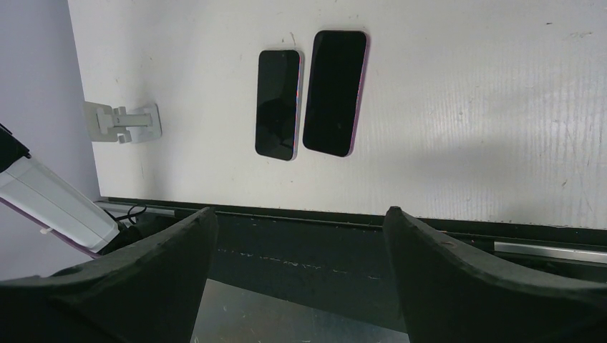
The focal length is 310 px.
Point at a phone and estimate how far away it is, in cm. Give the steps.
Position in the image: (340, 46)
Opposite edges: (326, 153), (342, 30)
Span in pixels = sqrt((342 - 326)**2 + (153 - 30)**2) = 124 px
Actual span ~ 14.6 cm
Depth = focal length * actual span / span in pixels = 310 * 14.6 / 124 = 36.5 cm
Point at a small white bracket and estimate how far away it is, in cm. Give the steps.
Position in the image: (114, 125)
Opposite edges: (121, 143), (123, 106)
Span in pixels = sqrt((123 - 121)**2 + (143 - 106)**2) = 37 px
Actual span ~ 6.8 cm
Depth = focal length * actual span / span in pixels = 310 * 6.8 / 37 = 57.0 cm
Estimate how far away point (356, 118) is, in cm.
37.1
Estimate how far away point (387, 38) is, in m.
0.340
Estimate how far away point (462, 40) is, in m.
0.302
